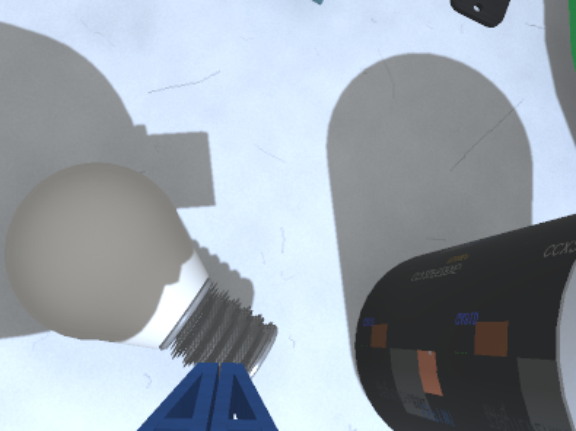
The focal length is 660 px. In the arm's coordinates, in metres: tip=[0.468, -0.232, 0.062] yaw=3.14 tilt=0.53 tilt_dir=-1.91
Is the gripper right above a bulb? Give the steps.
Bulb: pixel (124, 270)
Going straight down, the gripper lands at: (186, 358)
Offset right in the picture ~ -0.020 m
Offset up in the picture ~ 0.025 m
Picture right, in the arm's axes = (cos(yaw), sin(yaw)) = (cos(3.14), sin(3.14)) = (-1.000, 0.002)
Picture up, in the arm's axes = (-sin(yaw), cos(yaw)) = (-0.002, -1.000)
Move = offset right * picture right + offset up * picture up = -0.020 * (-1.000, 0.002) + 0.025 * (-0.002, -1.000) = (0.020, -0.025) m
Target = tip + move = (0.468, -0.232) + (0.020, -0.025) = (0.488, -0.257) m
Length of the move = sqrt(0.020**2 + (-0.025)**2) = 0.032 m
Lined up (within 0.02 m)? 0.032 >= 0.02, so no
